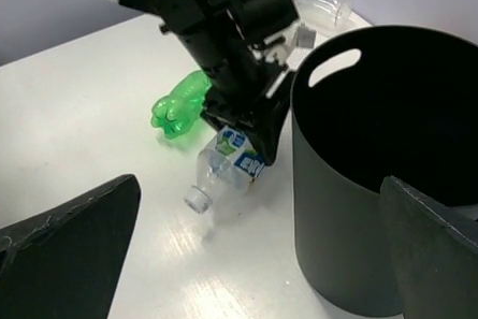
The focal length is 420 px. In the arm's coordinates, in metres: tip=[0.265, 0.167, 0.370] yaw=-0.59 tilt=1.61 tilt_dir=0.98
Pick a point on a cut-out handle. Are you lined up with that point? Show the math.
Cut-out handle: pixel (342, 61)
Going straight down, the gripper lands: below the image
Offset right in the image ≈ 0.071 m
Offset up in the image ≈ 0.248 m
Image right, in the arm's axes = (cos(yaw), sin(yaw)) = (cos(-0.59), sin(-0.59)) = (0.831, -0.556)
Image up, in the arm's axes = (-sin(yaw), cos(yaw)) = (0.556, 0.831)
Move = offset right · image right + offset up · image up = 0.071 · (0.831, -0.556) + 0.248 · (0.556, 0.831) = (0.197, 0.167) m
Target = tip + move = (0.265, 0.167) + (0.197, 0.167) = (0.462, 0.334) m
Distance to move = √(0.197² + 0.167²) = 0.258 m
Lined up (within 0.02 m)? 0.258 ≥ 0.02, so no
